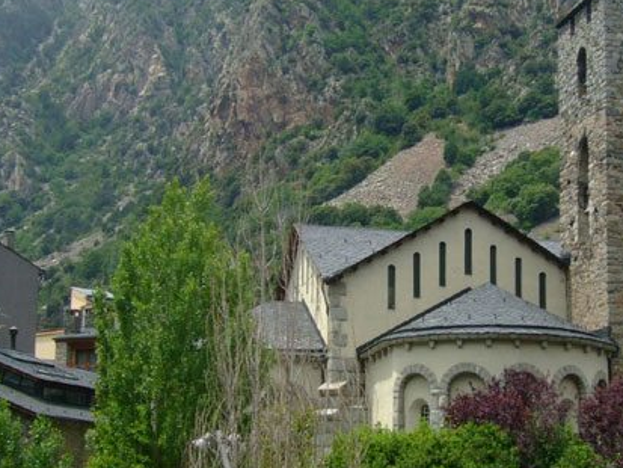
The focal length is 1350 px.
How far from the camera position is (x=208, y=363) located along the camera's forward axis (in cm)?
3026

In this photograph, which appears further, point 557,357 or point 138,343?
point 557,357

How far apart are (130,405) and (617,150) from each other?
18.4 m

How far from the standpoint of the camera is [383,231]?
46.4 metres

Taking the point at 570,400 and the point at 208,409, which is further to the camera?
the point at 570,400

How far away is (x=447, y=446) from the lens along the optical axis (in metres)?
33.2

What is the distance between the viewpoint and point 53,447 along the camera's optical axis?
31.9 metres

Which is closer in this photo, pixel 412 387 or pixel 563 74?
pixel 412 387

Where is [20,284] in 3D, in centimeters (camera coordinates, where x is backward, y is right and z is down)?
(-6719, -1435, 250)

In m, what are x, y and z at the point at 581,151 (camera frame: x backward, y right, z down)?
(-43.96, 8.86, -2.69)

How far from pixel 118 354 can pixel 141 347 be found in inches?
23.8

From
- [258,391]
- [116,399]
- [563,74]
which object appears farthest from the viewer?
[563,74]

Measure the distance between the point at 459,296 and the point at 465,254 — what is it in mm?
2406

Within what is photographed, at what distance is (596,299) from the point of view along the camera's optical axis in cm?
4093

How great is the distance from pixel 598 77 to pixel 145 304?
1818 cm

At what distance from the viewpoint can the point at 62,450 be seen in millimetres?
43506

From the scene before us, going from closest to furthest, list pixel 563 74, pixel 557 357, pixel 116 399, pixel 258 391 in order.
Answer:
1. pixel 258 391
2. pixel 116 399
3. pixel 557 357
4. pixel 563 74

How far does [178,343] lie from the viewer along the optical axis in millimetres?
31367

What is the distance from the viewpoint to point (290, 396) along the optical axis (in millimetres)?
24123

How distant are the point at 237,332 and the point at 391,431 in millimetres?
11716

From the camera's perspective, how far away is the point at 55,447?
32211 mm

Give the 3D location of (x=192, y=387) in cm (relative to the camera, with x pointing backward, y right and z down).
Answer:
(-3087, -271, 349)

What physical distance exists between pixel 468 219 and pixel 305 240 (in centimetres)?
582
